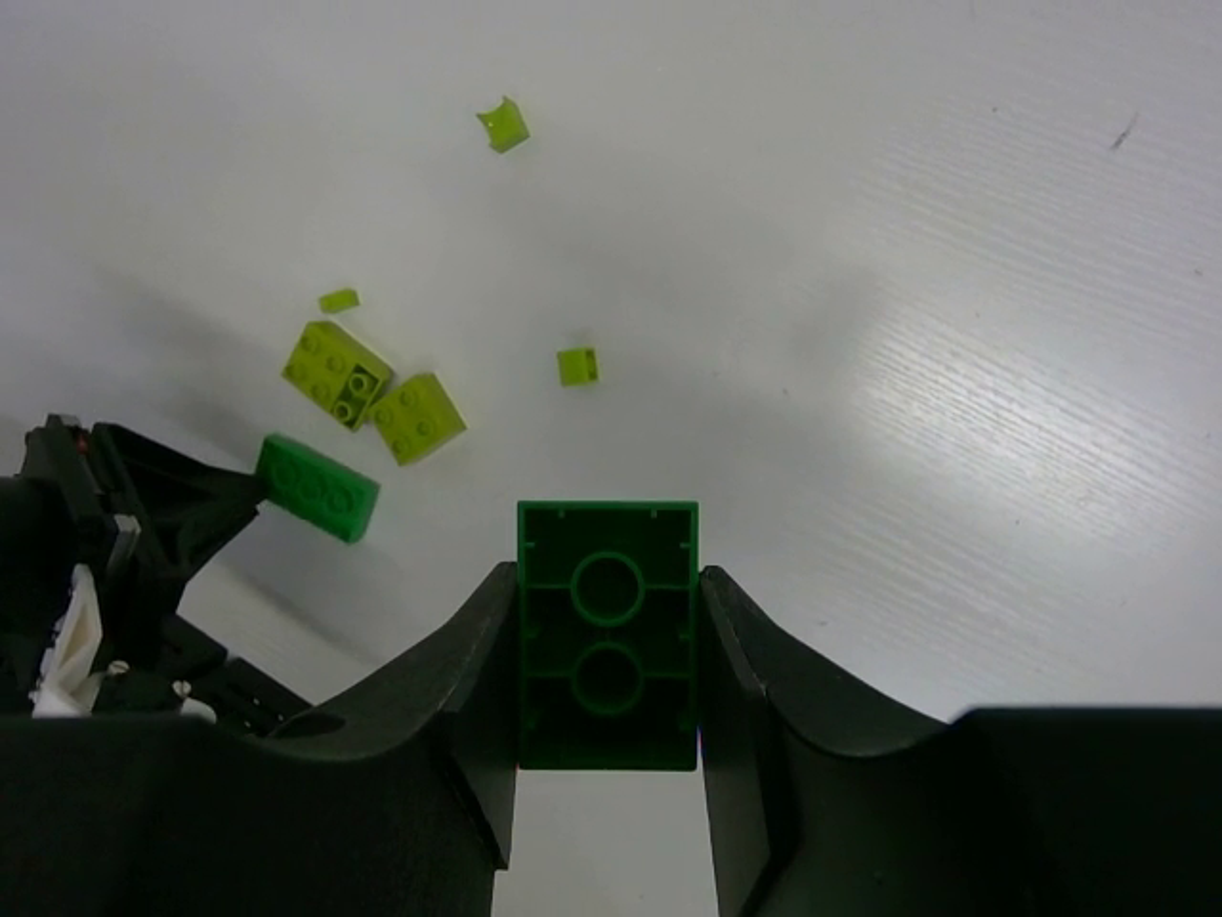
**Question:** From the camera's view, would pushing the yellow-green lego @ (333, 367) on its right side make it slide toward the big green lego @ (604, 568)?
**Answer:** no

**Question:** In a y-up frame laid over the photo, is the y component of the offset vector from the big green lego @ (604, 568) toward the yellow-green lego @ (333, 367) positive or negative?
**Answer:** positive

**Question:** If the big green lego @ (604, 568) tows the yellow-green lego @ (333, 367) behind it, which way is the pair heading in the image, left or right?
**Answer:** right

